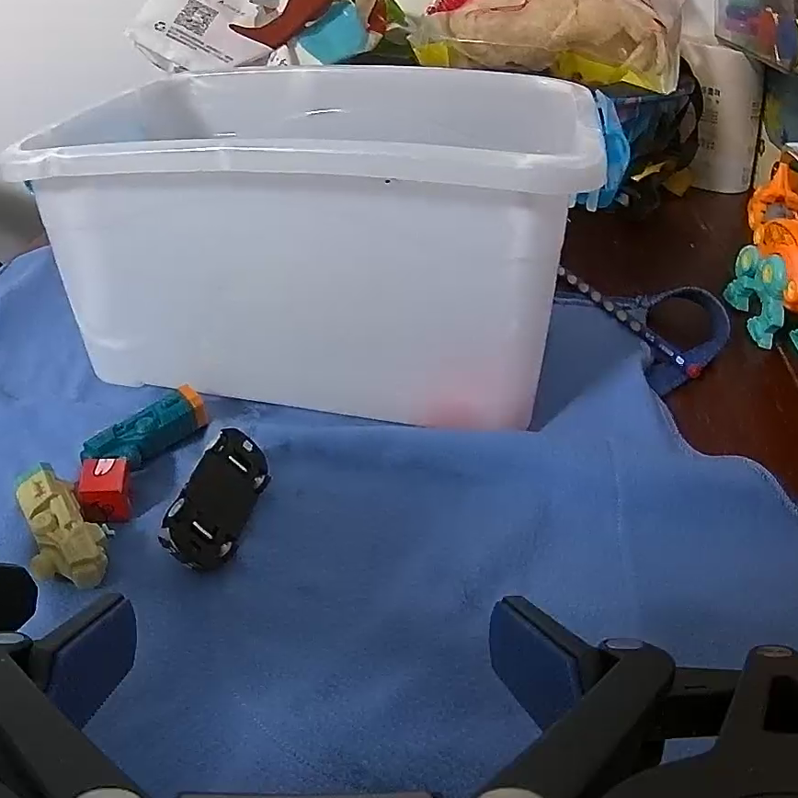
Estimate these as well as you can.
To photograph it on a seamless paper sweep, which of the white bin located at (335, 240) or the black toy car located at (202, 526) would need the shorter sheet?
the black toy car
Which direction, left or right in the image, do you nudge the orange dinosaur located at (784, 268) to move it nearer the tan toy located at (70, 547)?
left
To wedge a folded napkin into the gap between the tan toy located at (70, 547) and the black toy car located at (202, 526), which side of the black toy car located at (202, 526) should it go against, from the camera's view: left or right?
left
A scan reads the image's pixels row by row starting from the top. Which does it reach first, the orange dinosaur located at (784, 268) or the red building block located at (105, 476)?
the orange dinosaur
If the orange dinosaur located at (784, 268) were pushed to the right in the image, would it end up nearer the photo's centre?
no
